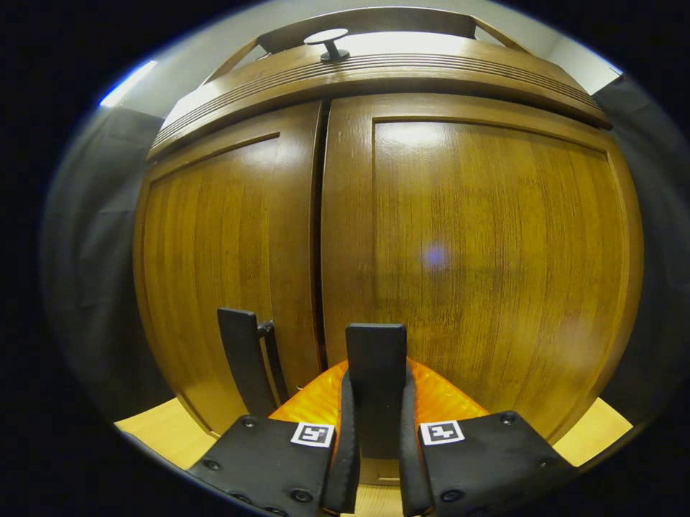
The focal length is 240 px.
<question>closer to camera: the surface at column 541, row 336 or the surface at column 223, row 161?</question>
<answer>surface at column 541, row 336</answer>
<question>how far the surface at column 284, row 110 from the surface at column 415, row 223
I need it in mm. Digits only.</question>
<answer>160</answer>
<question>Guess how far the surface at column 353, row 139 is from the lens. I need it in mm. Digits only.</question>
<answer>143</answer>
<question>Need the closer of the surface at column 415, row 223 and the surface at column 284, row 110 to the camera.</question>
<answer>surface at column 415, row 223</answer>
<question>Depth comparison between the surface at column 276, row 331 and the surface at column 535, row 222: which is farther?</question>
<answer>surface at column 276, row 331</answer>
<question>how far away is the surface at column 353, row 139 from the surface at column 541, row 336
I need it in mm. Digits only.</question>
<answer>213</answer>
